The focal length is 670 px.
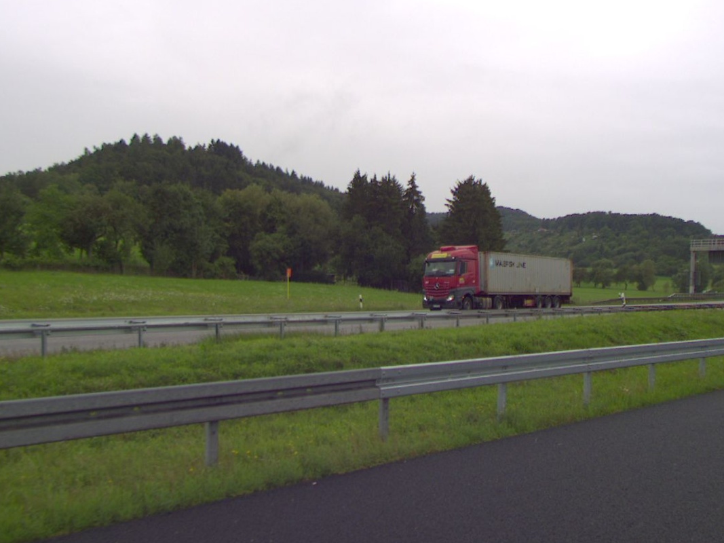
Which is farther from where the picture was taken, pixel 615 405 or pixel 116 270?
pixel 116 270

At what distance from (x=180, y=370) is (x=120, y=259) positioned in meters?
59.2

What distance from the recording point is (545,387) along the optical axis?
34.9 ft

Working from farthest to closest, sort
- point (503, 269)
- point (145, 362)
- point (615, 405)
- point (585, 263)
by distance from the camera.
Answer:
point (585, 263) → point (503, 269) → point (615, 405) → point (145, 362)

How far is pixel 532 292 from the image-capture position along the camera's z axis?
46298 millimetres

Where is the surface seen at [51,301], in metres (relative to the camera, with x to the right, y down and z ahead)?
(-15.20, 1.39, 32.36)

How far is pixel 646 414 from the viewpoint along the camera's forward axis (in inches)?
339

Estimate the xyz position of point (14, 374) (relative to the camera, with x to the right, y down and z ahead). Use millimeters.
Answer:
(-4186, 1194, 7916)

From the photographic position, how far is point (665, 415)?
8.50m

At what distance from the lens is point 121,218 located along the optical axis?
203 feet

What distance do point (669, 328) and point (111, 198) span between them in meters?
57.4

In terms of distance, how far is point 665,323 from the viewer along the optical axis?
772 inches

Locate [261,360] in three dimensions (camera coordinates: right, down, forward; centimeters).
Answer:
(-149, 127, 989)

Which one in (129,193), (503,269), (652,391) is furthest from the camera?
(129,193)

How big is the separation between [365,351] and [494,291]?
32.3 m

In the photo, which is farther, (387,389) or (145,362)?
(145,362)

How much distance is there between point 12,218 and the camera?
53845 mm

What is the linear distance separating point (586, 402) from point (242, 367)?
4691 millimetres

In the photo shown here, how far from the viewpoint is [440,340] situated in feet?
42.4

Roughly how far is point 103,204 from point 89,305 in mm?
30834

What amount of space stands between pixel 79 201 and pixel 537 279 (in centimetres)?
4304

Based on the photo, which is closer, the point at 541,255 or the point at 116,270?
the point at 541,255

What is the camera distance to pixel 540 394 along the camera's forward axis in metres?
9.97
